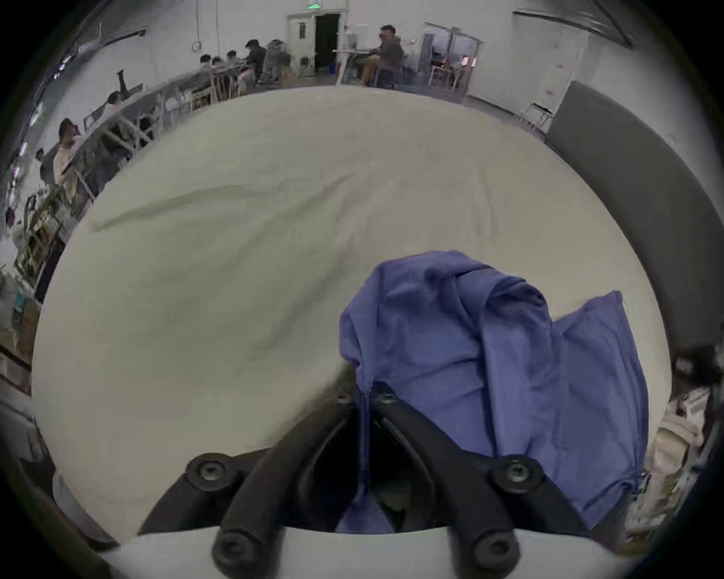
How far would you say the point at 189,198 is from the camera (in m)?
0.24

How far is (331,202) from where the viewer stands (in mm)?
239

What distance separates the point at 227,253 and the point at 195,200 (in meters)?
0.14

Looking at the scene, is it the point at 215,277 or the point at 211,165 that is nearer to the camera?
the point at 215,277

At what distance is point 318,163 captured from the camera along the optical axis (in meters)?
0.28

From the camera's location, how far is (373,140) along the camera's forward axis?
33.9 centimetres

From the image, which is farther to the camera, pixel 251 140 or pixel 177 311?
pixel 251 140

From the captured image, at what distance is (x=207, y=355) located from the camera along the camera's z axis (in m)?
0.16

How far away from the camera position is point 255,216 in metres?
0.22

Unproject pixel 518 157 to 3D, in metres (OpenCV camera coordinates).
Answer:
(0.465, -0.395, 0.447)

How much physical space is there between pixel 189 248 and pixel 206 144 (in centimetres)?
36.8

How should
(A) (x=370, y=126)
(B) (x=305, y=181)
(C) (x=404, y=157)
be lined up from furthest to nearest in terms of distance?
(A) (x=370, y=126) > (C) (x=404, y=157) > (B) (x=305, y=181)

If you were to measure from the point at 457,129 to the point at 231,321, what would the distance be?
679 millimetres

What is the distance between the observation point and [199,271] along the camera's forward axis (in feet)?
0.60

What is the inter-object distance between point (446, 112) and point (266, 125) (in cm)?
61.7

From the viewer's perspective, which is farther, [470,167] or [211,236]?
[470,167]

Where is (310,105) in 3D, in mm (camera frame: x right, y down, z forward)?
(-153, -542, 465)

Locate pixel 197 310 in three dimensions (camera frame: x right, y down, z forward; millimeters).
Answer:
(-159, 20, 167)

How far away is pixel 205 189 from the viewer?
0.807 ft

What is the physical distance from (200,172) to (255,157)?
0.356ft

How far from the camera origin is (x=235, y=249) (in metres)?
0.20

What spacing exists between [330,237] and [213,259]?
128 mm

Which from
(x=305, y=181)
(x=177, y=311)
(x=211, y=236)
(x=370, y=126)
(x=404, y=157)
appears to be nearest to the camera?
(x=177, y=311)
